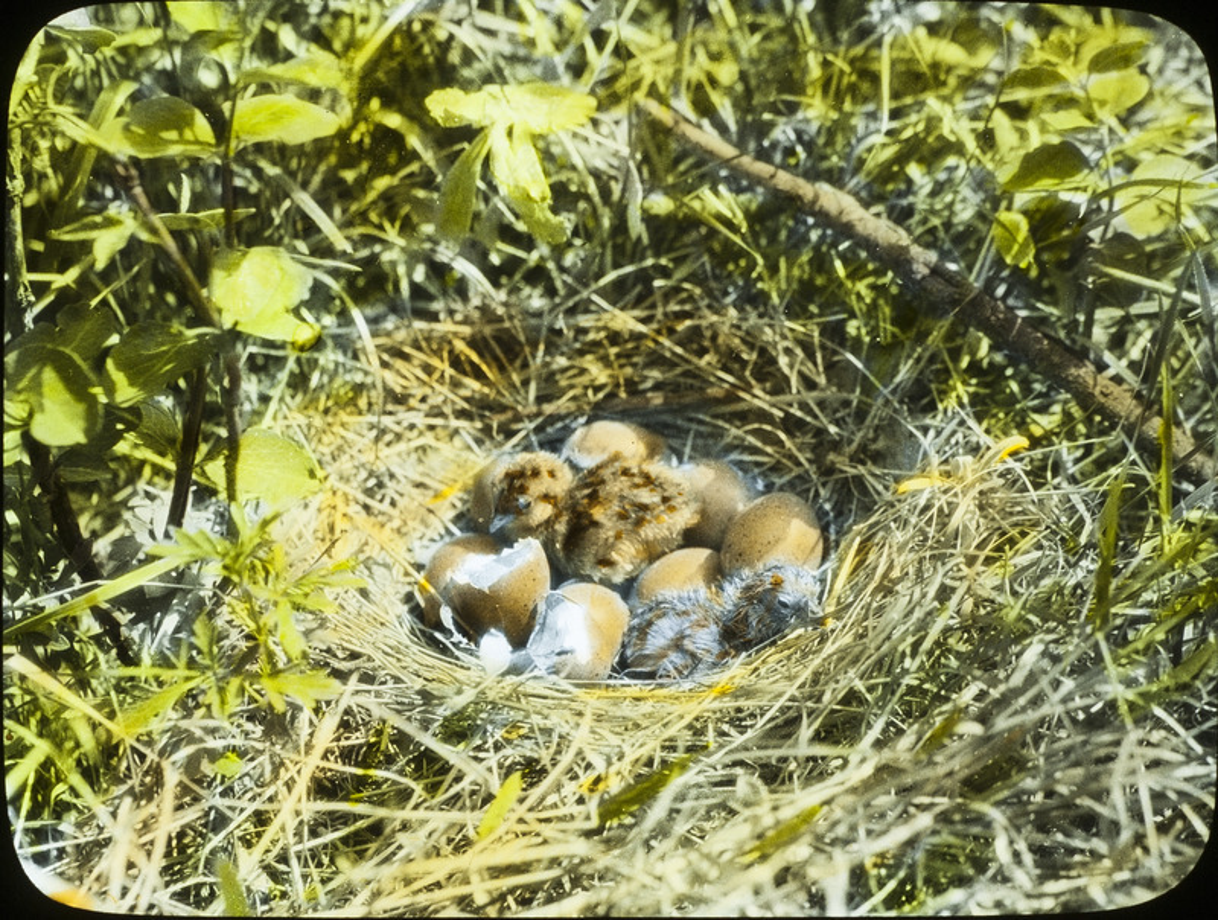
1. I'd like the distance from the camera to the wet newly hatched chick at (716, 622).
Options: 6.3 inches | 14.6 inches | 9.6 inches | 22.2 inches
22.2 inches
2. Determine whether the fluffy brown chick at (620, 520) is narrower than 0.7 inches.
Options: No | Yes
No
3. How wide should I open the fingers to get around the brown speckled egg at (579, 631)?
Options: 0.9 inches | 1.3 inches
1.3 inches
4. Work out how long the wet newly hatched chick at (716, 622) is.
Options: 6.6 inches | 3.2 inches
3.2 inches
